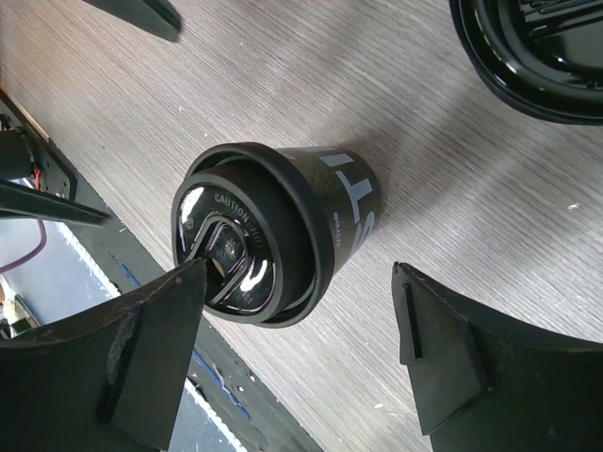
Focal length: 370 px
**Nudging the black lid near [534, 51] so it sits further from the image's vertical centre line means moving it which way, left or right?
A: left
B: right**
B: right

**After a horizontal flip of this photo, the black lid would be on which side of the gripper: left or right?
A: left
B: right**
A: left

